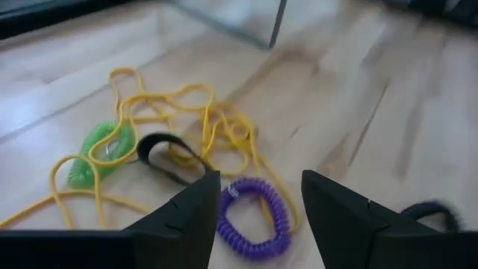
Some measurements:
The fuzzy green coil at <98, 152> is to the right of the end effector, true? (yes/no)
no

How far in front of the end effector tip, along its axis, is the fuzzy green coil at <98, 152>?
The fuzzy green coil at <98, 152>: 5.9 cm.

